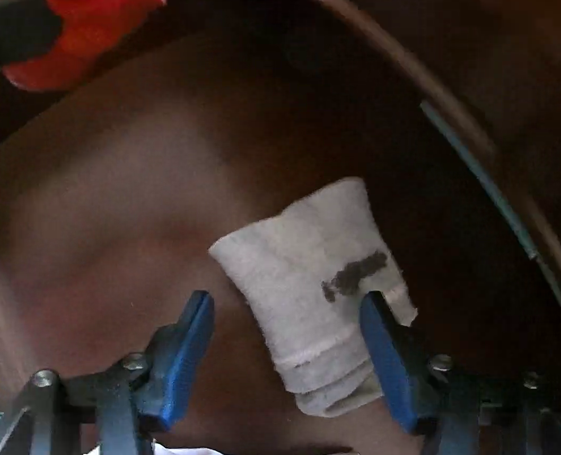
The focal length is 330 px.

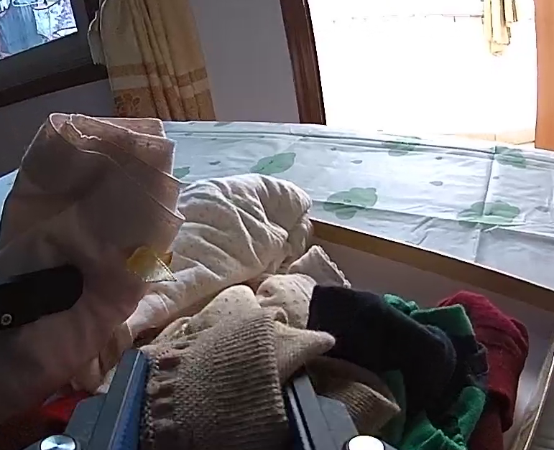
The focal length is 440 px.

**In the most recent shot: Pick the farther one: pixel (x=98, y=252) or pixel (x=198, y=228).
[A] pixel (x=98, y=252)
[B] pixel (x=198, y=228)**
[B]

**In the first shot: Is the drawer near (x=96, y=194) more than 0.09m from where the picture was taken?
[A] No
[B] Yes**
[B]

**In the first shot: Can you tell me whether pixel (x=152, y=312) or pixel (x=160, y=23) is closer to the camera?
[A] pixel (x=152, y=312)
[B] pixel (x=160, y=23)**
[A]

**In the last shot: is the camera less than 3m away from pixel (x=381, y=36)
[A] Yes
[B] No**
[A]

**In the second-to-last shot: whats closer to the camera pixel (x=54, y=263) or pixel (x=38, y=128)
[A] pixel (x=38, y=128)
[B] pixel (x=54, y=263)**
[B]

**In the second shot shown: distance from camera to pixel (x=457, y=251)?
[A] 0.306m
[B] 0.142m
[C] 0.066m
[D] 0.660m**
[A]

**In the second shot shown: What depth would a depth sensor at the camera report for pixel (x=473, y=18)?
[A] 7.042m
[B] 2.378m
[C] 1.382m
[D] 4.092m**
[B]

